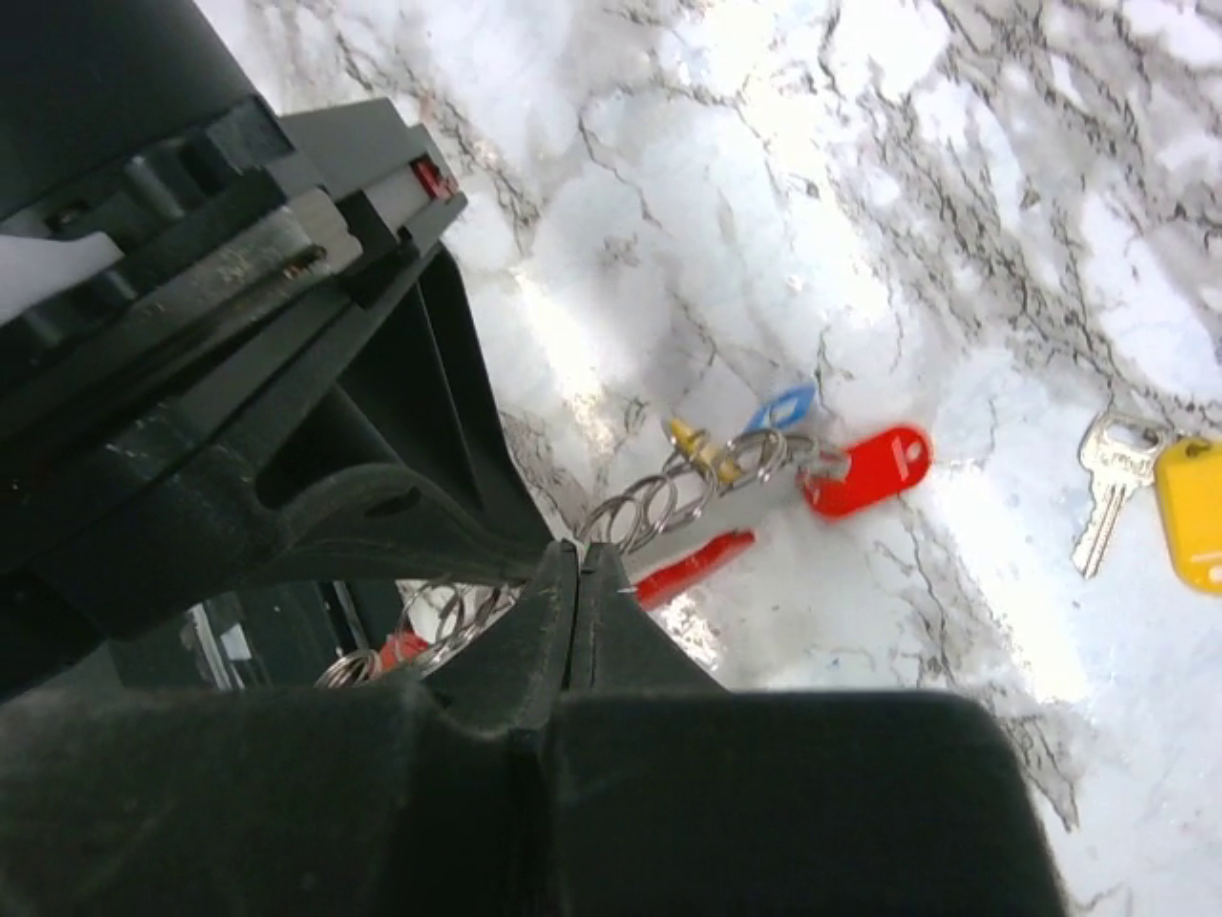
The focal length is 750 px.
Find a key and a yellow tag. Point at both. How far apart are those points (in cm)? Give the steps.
Key: pixel (1117, 463), depth ≈ 23.9 cm
Yellow tag: pixel (1190, 467), depth ≈ 22.9 cm
Gap across the image ≈ 1.6 cm
Depth gap = 23.9 − 22.9 = 1.0 cm
Distance = √(gap across the image² + depth gap²) = √(1.6² + 1.0²) = 1.9 cm
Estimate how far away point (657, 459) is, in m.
0.28
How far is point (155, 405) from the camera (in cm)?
6.6
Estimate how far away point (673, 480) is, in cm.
27.3
